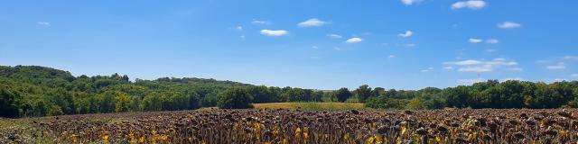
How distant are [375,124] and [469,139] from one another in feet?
8.01

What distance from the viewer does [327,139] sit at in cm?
889

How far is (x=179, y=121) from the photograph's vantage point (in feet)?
39.4

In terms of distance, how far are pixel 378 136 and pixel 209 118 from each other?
17.3ft

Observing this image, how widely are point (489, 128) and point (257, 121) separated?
4951 millimetres

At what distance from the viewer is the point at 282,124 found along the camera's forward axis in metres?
10.5

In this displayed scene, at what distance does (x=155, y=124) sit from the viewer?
13.5 metres

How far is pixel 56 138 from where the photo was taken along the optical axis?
48.0ft

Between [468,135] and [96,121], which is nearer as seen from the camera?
[468,135]

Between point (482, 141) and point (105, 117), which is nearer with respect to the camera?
point (482, 141)

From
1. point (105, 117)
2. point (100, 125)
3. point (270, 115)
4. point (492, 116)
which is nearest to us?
point (492, 116)

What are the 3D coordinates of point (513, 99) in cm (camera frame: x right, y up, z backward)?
(2998, -368, -7669)

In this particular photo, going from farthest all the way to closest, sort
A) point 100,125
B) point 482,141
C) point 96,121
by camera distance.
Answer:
point 96,121, point 100,125, point 482,141

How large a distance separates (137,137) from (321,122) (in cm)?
452

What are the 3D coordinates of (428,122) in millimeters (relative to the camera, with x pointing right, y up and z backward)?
(2330, -852, -9586)

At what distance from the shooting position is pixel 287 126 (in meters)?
10.0

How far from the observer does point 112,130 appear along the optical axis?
15.3 m

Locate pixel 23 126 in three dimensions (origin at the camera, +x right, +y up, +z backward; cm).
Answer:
(-1080, -222, -2331)

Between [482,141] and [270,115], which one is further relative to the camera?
[270,115]

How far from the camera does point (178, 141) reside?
10.3m

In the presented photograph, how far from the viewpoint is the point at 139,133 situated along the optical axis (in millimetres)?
12578

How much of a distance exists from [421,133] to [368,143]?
950 millimetres

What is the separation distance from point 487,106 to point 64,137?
68.8 meters
